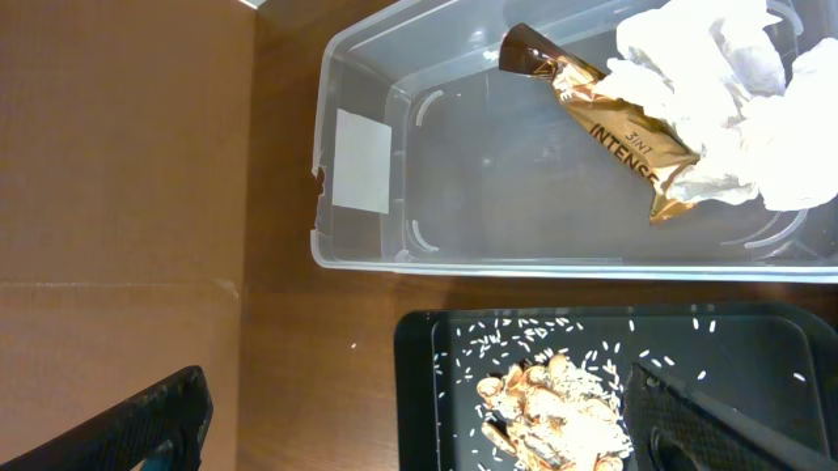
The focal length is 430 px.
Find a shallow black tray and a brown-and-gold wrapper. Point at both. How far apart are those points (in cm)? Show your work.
Shallow black tray: pixel (432, 353), depth: about 37.0 cm
Brown-and-gold wrapper: pixel (616, 124), depth: about 26.4 cm
Offset in the image plane: about 20.5 cm
Depth offset = 37.0 - 26.4 = 10.6 cm
Distance = sqrt(offset in the image plane^2 + depth offset^2) = sqrt(20.5^2 + 10.6^2) = 23.1 cm
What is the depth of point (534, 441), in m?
0.296
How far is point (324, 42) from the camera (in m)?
0.522
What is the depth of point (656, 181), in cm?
24.5
